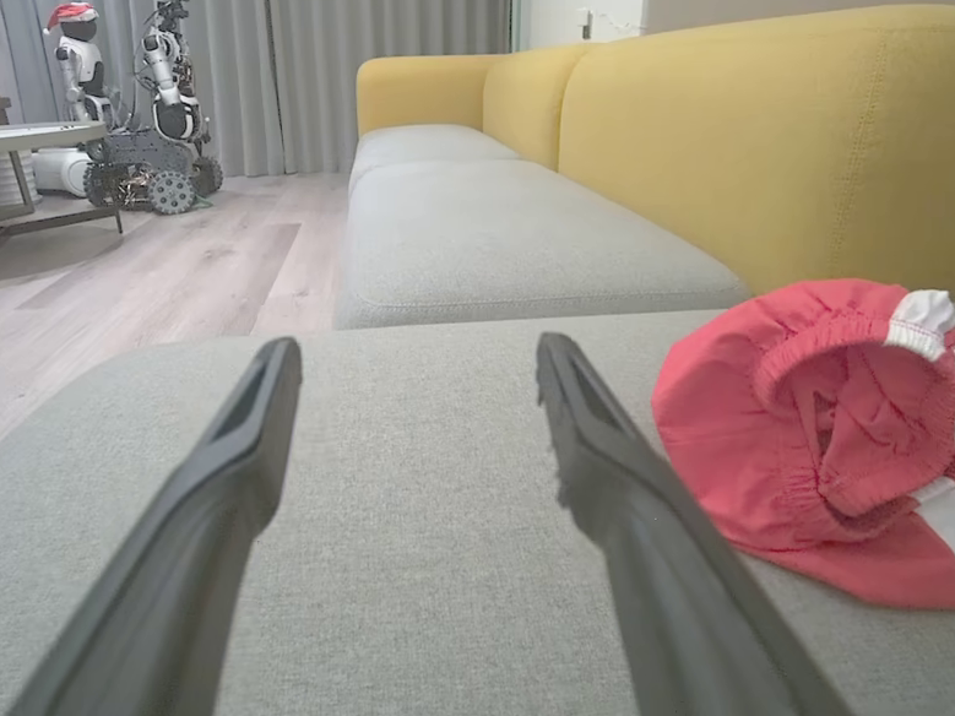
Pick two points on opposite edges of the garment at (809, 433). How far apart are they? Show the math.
Physical size ≈ 14.1 cm
Edges: (796, 284), (822, 580)
Size in the image = √((822 - 796)² + (580 - 284)²) = 297 px
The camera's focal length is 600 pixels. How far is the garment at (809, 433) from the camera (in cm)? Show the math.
Distance from the camera = focal length × physical size / size in the image = 600 × 14.1 / 297 = 28.5 cm
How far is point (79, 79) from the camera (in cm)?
322.2
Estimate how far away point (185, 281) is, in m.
1.901
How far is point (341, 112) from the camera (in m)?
3.727
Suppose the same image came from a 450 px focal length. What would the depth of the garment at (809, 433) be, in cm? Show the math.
Distance from the camera = focal length × physical size / size in the image = 450 × 14.1 / 297 = 21.4 cm
